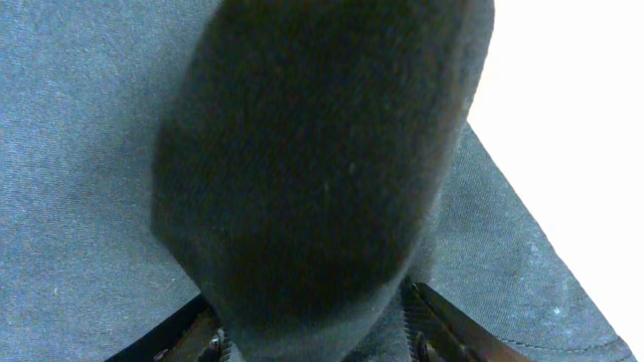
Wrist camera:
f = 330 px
<question>The gripper tips — how far from the garment located at [95, 54], in millimeters? Roughly is fine.</question>
<answer>93 millimetres</answer>
